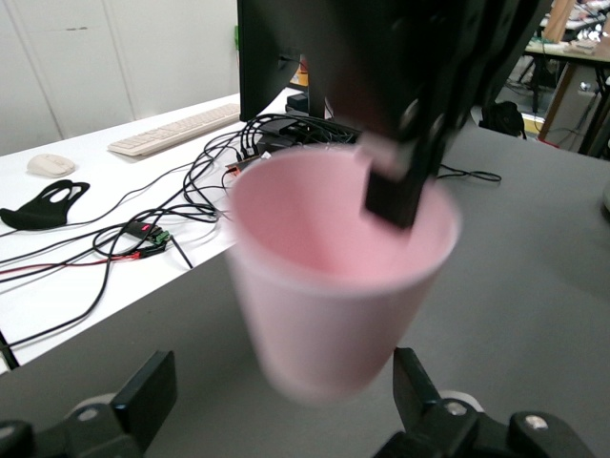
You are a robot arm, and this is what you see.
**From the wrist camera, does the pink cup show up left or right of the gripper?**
Going by the photo, right.

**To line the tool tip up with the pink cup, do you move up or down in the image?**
The answer is up.

